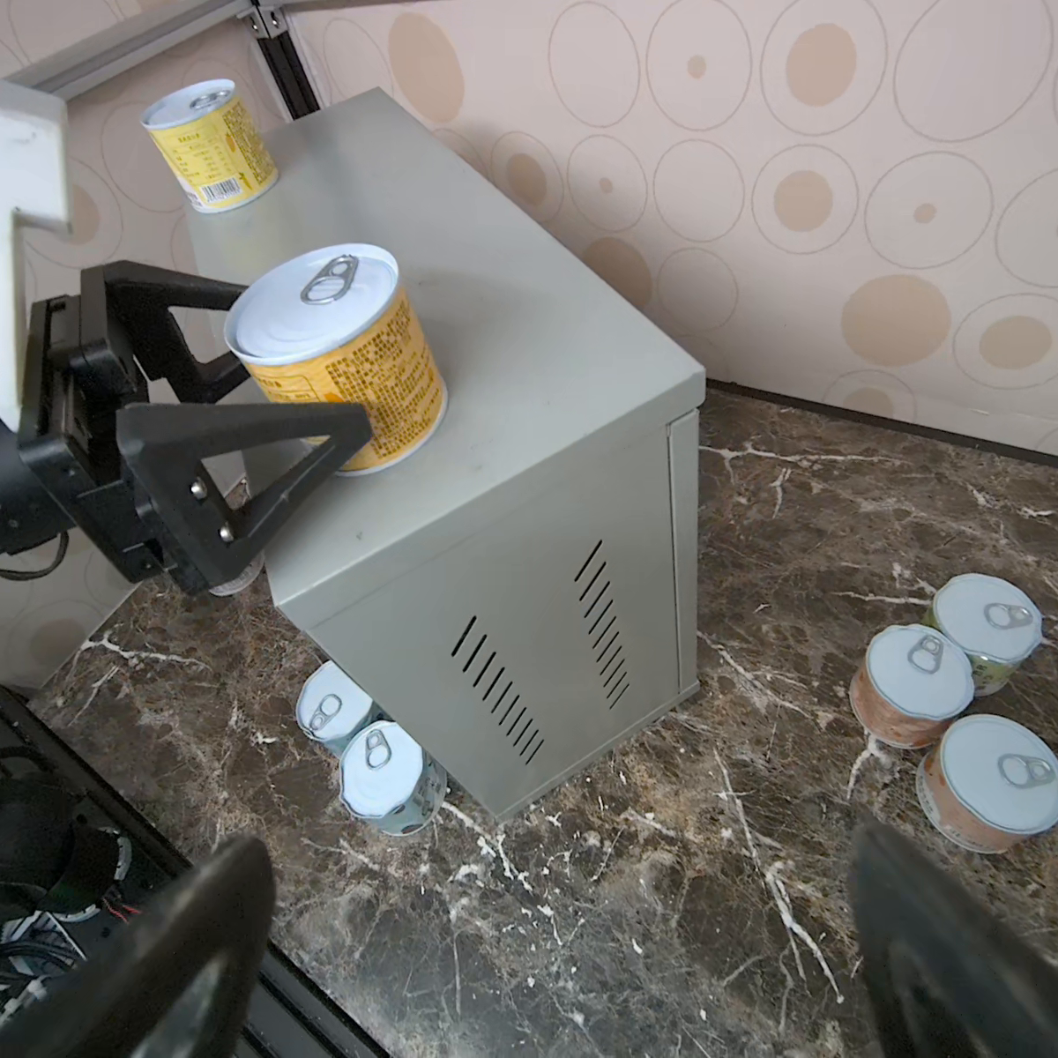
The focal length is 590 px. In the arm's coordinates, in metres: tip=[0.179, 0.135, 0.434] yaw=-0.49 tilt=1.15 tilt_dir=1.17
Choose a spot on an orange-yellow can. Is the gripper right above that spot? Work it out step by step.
Orange-yellow can: pixel (346, 310)
Spot straight below the gripper: (667, 990)
Offset right in the picture ≈ -0.086 m
Offset up in the picture ≈ 0.189 m
Picture right, in the arm's axes = (cos(yaw), sin(yaw)) = (cos(-0.49), sin(-0.49)) = (0.882, -0.471)
Picture up, in the arm's axes = (-sin(yaw), cos(yaw)) = (0.471, 0.882)
Move = offset right × picture right + offset up × picture up = -0.086 × (0.882, -0.471) + 0.189 × (0.471, 0.882) = (0.013, 0.207) m
New position = tip + move = (0.179, 0.135) + (0.013, 0.207) = (0.192, 0.342) m
Length of the move = √(0.013² + 0.207²) = 0.207 m
Lined up (within 0.02 m)? 0.207 ≥ 0.02, so no
